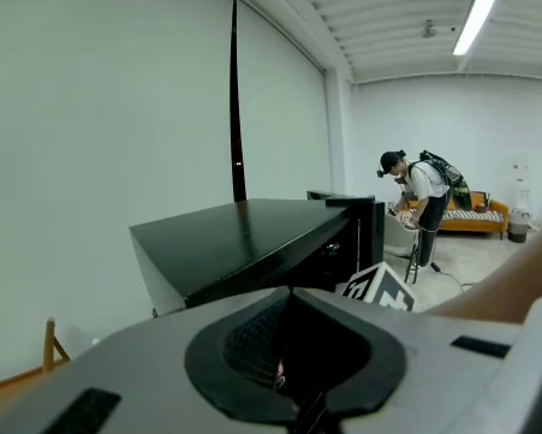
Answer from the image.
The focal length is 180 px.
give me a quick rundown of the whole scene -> Wrist or hand-held gripper view of a white-walled room, with a large dark-topped piece of furniture on the left and a cube with printed markers near the middle. On the right, a person in a dark cap with a backpack is bending over. Behind them there's an orange couch-like seat against the wall, with a long light on the ceiling.
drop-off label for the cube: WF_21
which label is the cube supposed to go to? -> The cube should go to WF_21.
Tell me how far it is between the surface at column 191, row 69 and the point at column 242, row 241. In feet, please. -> Straight line: 3.5 feet.
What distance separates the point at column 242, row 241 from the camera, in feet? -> The point at column 242, row 241 sits about 0.8 feet away.
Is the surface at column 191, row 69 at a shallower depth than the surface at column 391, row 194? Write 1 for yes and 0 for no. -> 1
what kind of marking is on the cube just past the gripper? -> black-and-white square tag patterns
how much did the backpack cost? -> can't tell from the photo
